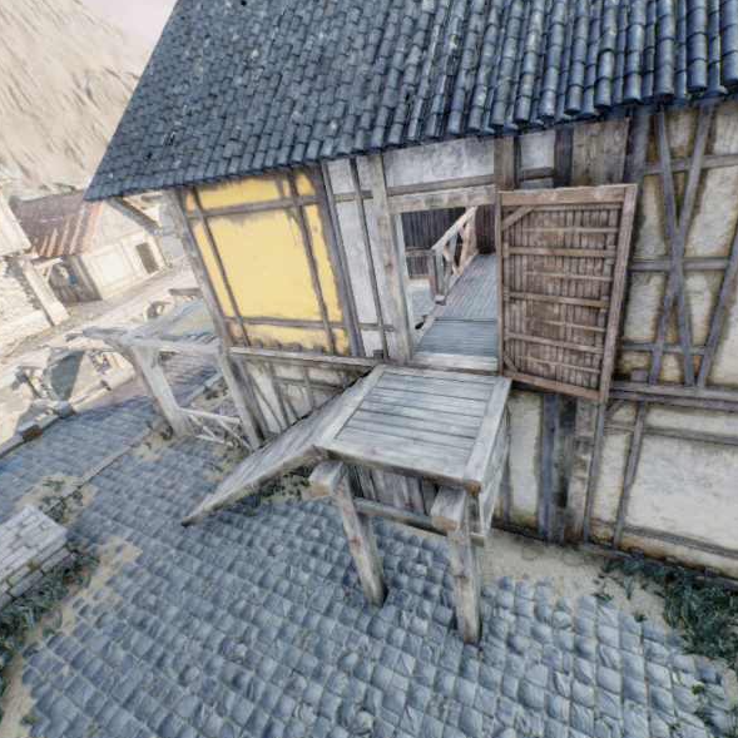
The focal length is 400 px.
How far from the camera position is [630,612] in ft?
17.8

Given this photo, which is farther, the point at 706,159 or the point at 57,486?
the point at 57,486

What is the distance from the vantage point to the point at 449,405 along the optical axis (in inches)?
190

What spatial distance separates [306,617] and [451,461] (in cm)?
382

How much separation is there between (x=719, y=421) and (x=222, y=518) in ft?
25.9

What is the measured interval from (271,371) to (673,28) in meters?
6.34

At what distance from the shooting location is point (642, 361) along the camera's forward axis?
4395 millimetres

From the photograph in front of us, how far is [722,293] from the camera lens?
3734 millimetres

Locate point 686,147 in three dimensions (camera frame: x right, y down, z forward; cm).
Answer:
(264, -185, 332)

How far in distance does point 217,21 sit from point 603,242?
22.0 feet

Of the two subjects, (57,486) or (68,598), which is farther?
(57,486)

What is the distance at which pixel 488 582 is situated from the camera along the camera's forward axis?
6051 mm

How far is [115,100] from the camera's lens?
6489 centimetres

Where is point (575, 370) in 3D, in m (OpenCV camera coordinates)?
(2.24, 0.01, 4.40)

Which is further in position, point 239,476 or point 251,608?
point 239,476

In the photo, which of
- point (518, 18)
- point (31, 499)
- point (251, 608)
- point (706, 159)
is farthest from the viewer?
point (31, 499)

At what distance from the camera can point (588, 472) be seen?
18.0 ft

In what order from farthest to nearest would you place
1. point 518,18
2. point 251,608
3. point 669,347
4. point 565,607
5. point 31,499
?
point 31,499 > point 251,608 > point 565,607 > point 669,347 > point 518,18

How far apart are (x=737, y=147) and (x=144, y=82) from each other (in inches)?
310

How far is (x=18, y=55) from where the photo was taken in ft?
205

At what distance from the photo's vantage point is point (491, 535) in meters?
6.67

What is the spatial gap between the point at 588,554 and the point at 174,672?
6.19m

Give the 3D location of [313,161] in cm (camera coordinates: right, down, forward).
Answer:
(-58, -218, 411)
